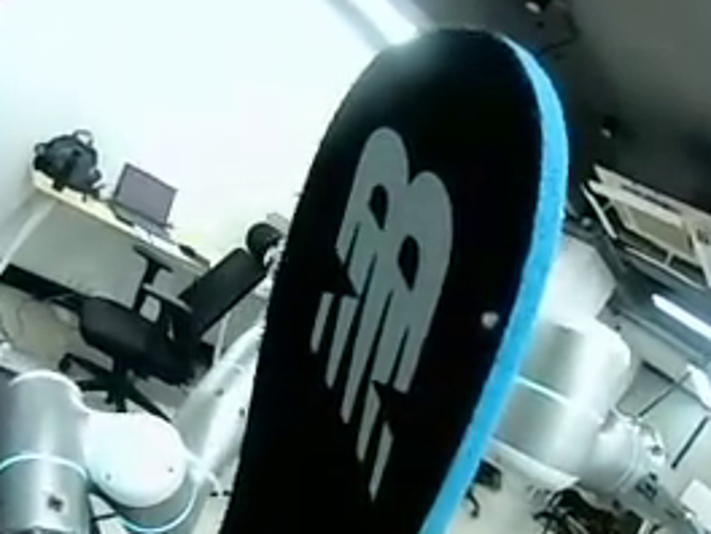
more remote of point <79, 198> and point <618, 209>:
point <618, 209>
more remote of point <690, 408> and point <610, 12>:
point <690, 408>
point <1, 454> depth:
1.5 feet
